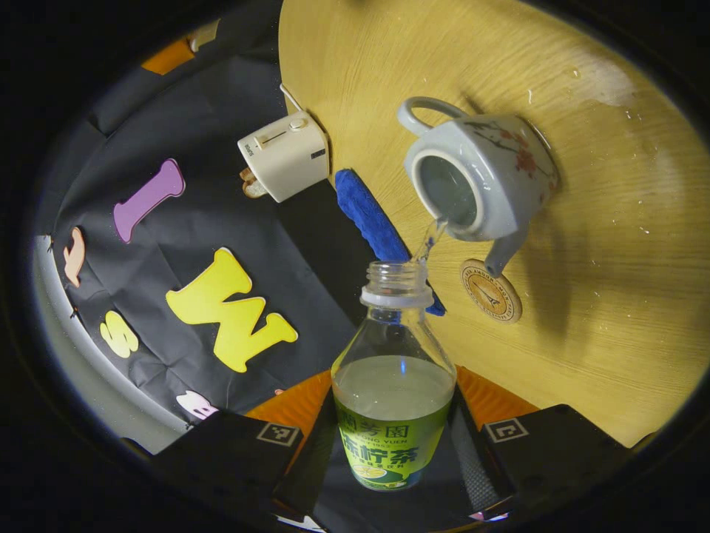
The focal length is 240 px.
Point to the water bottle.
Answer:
[393,400]

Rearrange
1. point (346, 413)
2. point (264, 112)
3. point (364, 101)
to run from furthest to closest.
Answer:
1. point (264, 112)
2. point (364, 101)
3. point (346, 413)

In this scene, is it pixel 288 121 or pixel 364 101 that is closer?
pixel 364 101

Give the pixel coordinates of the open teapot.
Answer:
(481, 177)

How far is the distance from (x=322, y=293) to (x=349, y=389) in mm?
484

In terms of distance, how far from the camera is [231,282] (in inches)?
21.12

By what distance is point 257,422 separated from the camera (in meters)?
0.067

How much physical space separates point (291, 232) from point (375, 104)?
16.30 inches

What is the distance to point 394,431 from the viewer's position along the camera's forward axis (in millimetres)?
77

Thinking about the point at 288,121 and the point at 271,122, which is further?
the point at 271,122

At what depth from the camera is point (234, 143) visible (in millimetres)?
477

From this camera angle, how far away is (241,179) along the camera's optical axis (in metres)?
0.513

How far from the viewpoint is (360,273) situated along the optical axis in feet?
1.891

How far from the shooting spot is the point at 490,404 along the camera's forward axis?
2.91 inches

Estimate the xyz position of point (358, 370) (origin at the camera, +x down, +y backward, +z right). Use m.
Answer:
(0.052, -0.094, 0.000)

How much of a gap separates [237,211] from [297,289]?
26.9 cm

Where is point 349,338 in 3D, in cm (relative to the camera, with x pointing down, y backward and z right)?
(21.5, -59.1, -1.8)

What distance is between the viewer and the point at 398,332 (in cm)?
9.6

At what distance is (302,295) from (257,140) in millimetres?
404
